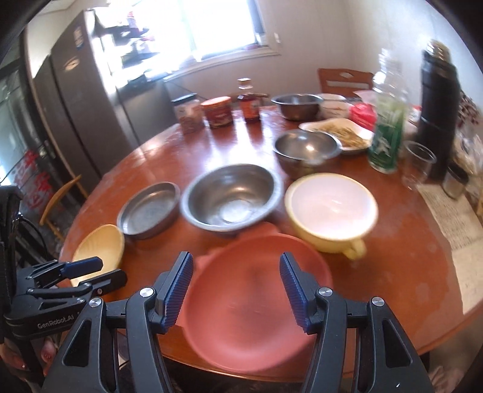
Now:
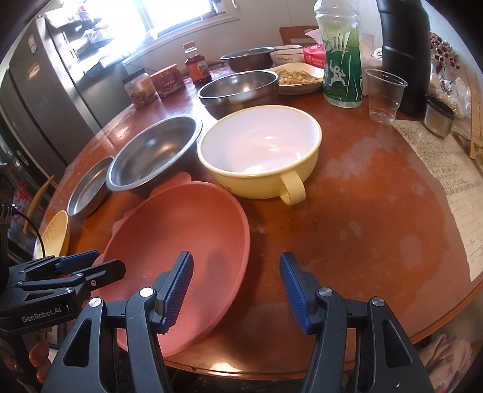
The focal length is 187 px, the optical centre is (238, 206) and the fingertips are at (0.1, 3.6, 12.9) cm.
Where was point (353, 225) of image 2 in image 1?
[386, 274]
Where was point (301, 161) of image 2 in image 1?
[366, 232]
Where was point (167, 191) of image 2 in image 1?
[258, 238]
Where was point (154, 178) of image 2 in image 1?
[246, 225]
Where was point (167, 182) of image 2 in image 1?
[254, 229]
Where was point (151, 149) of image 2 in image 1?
[224, 188]
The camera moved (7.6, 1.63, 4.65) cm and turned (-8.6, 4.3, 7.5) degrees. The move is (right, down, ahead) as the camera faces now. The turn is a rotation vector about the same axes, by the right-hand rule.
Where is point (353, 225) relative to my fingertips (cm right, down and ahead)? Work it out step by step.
In image 1: (386, 274)
Lens distortion: too large to triangulate
Depth: about 13.3 cm
Right of the camera: about 9.5 cm
Down from the camera: about 1.6 cm
Offset = (right, down, depth) - fingertips = (9.5, 1.6, 13.3) - (0.1, 3.6, 12.9) = (9.4, -2.0, 0.4) cm
Would closing now pinch that exact spot? no
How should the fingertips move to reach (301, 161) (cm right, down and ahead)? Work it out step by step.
In image 1: (366, 232)
Lens distortion: too large to triangulate
Depth: about 12.2 cm
Right of the camera: about 4.4 cm
Down from the camera: about -3.2 cm
Offset = (right, down, depth) - fingertips = (4.4, -3.2, 12.2) - (0.1, 3.6, 12.9) = (4.3, -6.8, -0.7) cm
Would closing now pinch that exact spot? no
